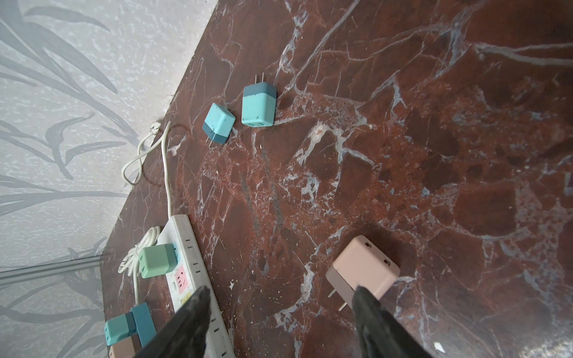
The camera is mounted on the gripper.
[request] Reading the image from its top edge downward, does the matching plug near 259,93 come after the green plug near 158,260?
[reply] no
[request] To increase the gap between the green plug near 158,260 and the matching plug near 259,93 by moving only the green plug near 158,260, do I sweep it right or left in the image?
[reply] left
[request] Sweeping a sheet leftward across the whole view, which ends up covered last: the matching plug near 259,93 or the green plug near 158,260?
[reply] the green plug
[request] Taking max over x of the image's centre point and the white plastic power strip, which would be picked, the centre or the object?
[reply] the centre
[request] Is a rightward sweep from the image centre the one that risks meeting the white plastic power strip?
[reply] no
